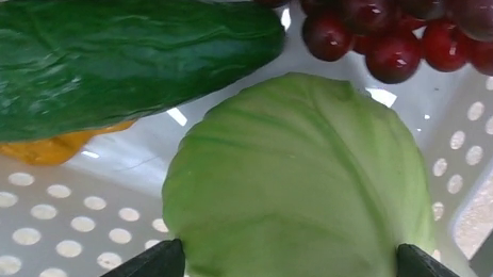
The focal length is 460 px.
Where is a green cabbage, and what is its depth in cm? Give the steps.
Position in the image: (295, 189)
Endpoints: (188, 265), (421, 157)
Apparent size = √((421 − 188)² + (265 − 157)²) = 257 px
Actual size ≈ 8.2 cm
Distance from the camera = focal length × actual size ÷ apparent size = 460 × 8.2 ÷ 257 = 14.7 cm
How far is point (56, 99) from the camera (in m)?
0.14
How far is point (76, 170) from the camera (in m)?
0.21
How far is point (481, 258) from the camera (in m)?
0.17
